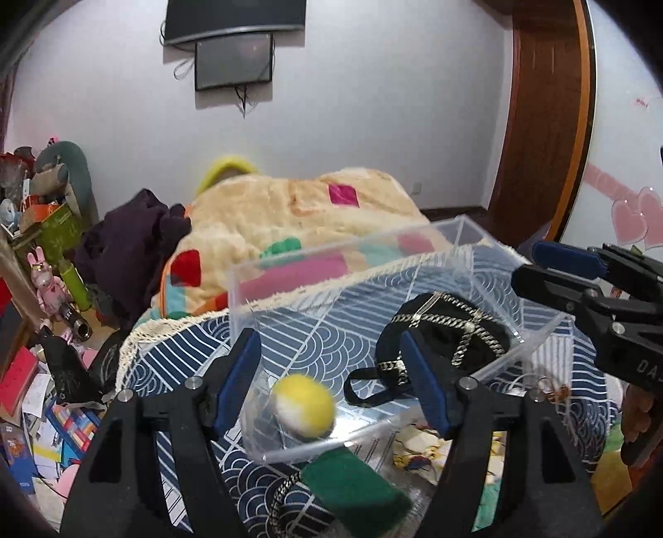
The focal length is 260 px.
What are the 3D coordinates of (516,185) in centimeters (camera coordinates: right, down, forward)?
(158.3, -70.7, 167.3)

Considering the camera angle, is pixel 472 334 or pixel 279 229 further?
pixel 279 229

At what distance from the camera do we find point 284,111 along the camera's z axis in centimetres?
119.0

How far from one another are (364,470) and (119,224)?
69.4cm

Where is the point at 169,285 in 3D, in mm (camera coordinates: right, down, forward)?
(-350, 39, 470)

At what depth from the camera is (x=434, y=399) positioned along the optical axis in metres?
0.07

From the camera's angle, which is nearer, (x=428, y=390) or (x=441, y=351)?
(x=428, y=390)

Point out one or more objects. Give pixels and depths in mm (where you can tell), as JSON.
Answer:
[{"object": "clear bin", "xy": [456, 240]}, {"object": "green cloth", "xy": [352, 493]}, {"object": "yellow-white ball", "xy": [305, 408], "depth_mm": 143}]

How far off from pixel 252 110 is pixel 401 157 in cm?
102.1

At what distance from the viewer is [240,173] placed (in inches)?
50.96

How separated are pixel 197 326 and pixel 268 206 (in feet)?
1.46

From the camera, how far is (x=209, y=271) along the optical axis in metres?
0.50

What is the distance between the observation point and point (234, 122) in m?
1.13

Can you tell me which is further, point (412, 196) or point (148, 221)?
point (412, 196)

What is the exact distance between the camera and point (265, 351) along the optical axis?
22.8cm

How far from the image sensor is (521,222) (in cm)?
172.3

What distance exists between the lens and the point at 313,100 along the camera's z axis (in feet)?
3.93

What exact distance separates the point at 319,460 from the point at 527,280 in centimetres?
14.9
